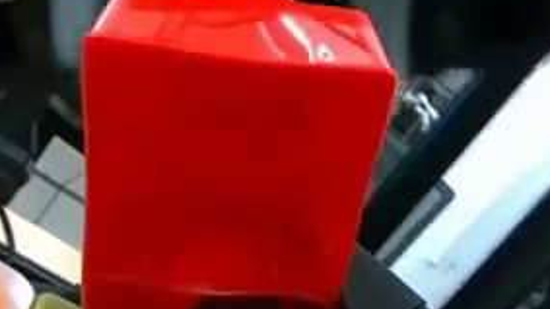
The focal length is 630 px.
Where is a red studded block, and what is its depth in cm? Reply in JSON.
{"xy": [240, 80], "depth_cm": 6.2}
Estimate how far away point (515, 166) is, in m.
3.644
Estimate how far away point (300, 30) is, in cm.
6.6
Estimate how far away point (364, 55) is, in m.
0.064
